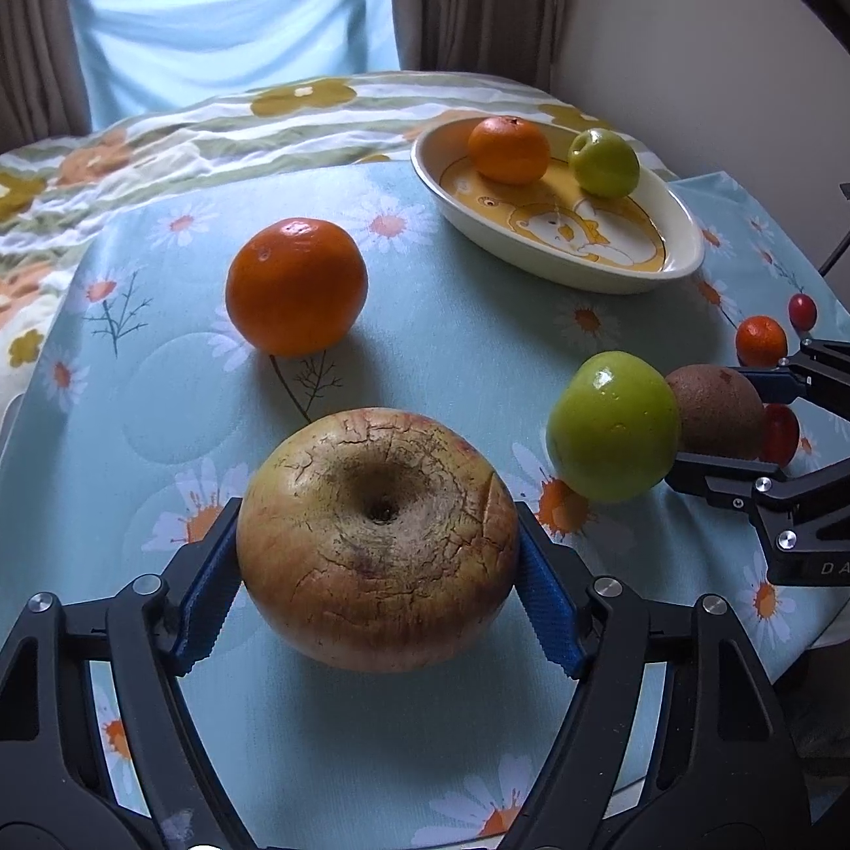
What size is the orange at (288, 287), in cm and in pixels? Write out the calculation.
Actual size ≈ 5.8 cm
Opposite edges: (225, 287), (367, 287)
Apparent size = 367 - 225 = 142 px
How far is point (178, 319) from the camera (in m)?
0.193
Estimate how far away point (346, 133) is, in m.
0.674
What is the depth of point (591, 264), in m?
0.158
